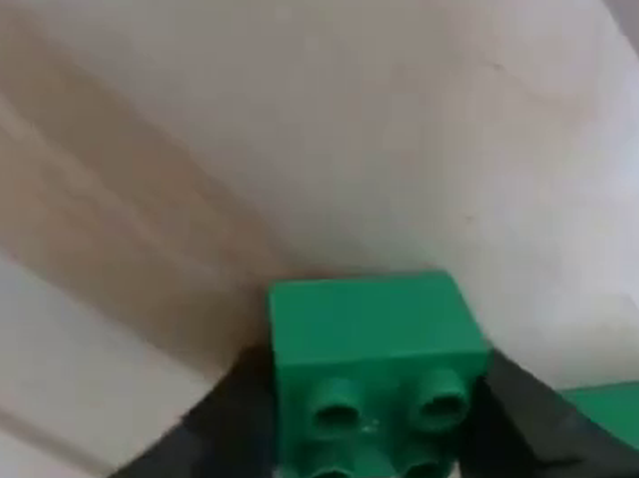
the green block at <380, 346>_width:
1.2 in
